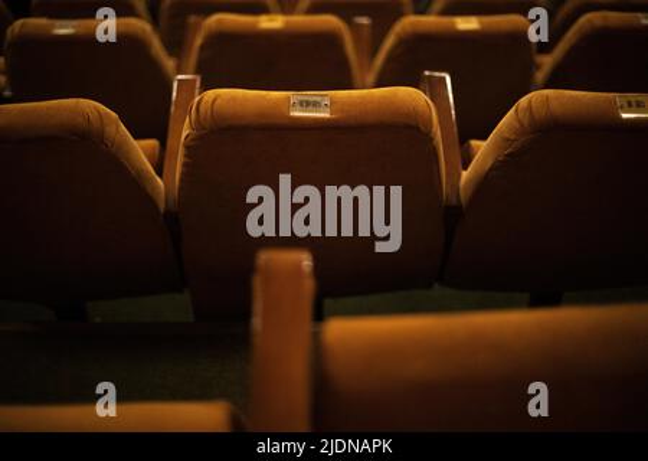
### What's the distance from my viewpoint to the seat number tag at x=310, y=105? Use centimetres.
about 149.0 cm

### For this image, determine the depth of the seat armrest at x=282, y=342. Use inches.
about 40.6 in

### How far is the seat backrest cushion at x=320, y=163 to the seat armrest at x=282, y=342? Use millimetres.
about 593 mm

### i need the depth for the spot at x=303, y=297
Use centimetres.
about 103.2 cm

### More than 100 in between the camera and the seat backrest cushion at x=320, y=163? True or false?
false

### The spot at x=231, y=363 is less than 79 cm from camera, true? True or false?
false

